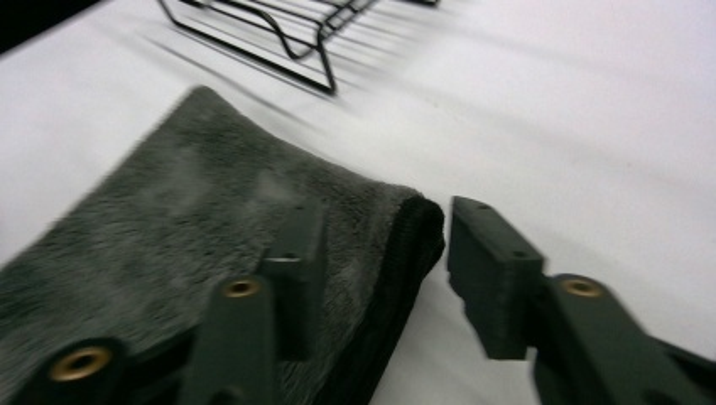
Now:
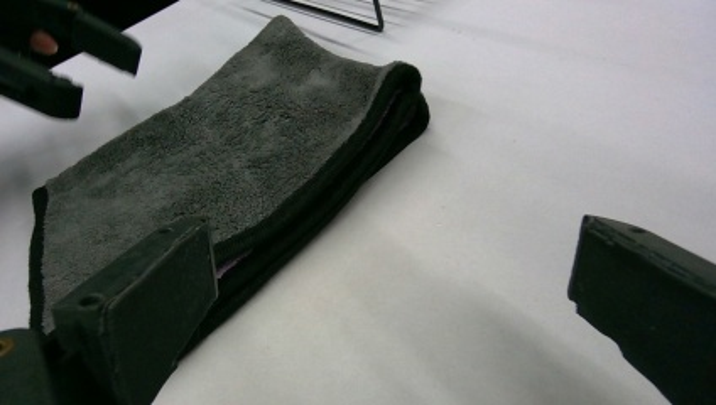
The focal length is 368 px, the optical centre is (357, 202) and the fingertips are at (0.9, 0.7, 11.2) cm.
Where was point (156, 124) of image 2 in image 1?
[12, 284]
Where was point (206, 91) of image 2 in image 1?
[98, 221]
